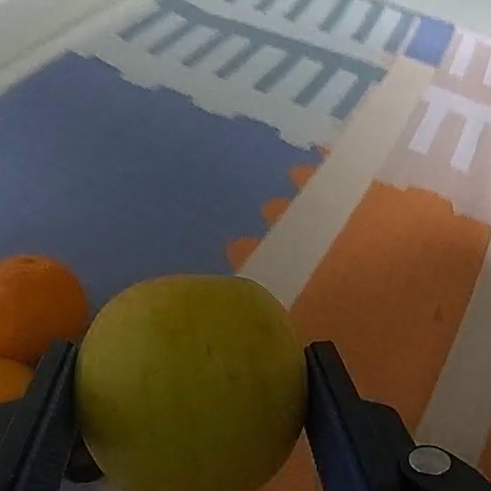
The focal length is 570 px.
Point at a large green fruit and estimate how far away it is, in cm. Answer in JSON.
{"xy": [188, 375], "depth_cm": 10.0}
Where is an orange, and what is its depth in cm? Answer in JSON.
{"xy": [30, 301], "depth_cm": 17.4}
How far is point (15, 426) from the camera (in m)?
0.087
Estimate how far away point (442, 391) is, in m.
0.177
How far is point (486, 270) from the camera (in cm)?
21.4
